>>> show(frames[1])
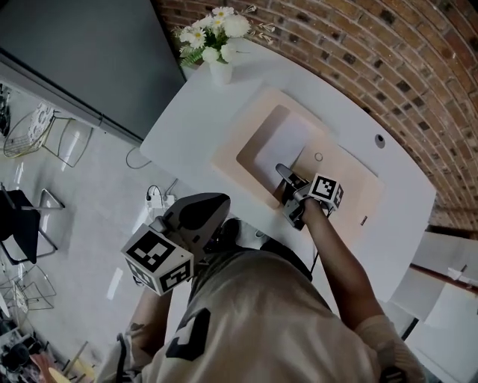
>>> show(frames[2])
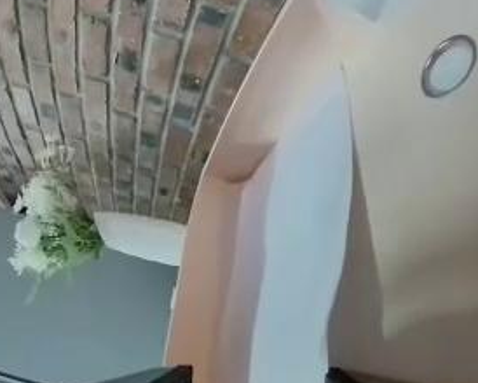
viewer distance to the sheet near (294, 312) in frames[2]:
14cm
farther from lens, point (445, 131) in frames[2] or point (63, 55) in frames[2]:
Point (63, 55) in frames[2]
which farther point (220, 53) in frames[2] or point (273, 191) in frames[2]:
Point (220, 53) in frames[2]
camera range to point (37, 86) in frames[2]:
46cm
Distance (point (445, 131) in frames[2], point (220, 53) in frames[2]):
39cm
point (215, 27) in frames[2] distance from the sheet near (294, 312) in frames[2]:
39cm
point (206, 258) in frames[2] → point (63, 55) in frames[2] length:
45cm
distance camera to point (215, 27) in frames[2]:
37cm
